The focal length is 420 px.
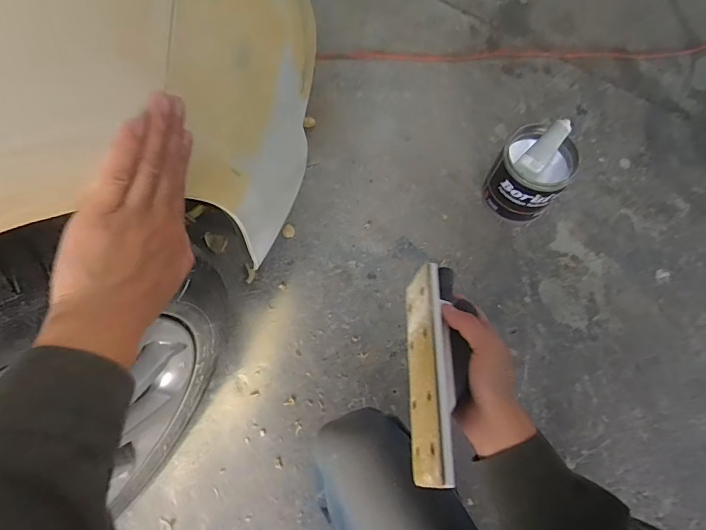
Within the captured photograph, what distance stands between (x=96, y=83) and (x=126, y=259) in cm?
10.9

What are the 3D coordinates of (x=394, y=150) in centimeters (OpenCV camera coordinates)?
(10.0, -27.4, 100.9)

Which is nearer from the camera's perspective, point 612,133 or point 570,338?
point 570,338

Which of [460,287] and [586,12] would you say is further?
[586,12]

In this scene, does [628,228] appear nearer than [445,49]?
Yes

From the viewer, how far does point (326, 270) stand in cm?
90.3

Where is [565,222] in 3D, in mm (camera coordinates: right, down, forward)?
(495, -99, 983)

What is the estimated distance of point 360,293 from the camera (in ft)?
2.890

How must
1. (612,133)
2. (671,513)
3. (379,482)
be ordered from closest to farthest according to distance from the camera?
1. (379,482)
2. (671,513)
3. (612,133)

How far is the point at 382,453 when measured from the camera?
1.600 feet

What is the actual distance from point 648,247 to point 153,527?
117.3 centimetres

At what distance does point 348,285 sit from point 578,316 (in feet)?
1.611

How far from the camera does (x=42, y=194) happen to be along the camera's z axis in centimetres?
24.4

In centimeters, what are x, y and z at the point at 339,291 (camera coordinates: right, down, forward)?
(-2.8, 5.6, 88.3)

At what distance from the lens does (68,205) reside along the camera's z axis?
25.6 cm

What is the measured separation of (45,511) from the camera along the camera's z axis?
0.200m

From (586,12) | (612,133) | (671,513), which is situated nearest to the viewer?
(671,513)

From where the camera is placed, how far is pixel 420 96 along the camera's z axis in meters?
1.060

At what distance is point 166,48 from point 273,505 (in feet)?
2.364

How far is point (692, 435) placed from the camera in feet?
2.694

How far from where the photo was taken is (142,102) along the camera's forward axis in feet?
0.940

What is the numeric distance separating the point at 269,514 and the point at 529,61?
1.248 m

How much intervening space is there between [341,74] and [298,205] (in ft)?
1.251
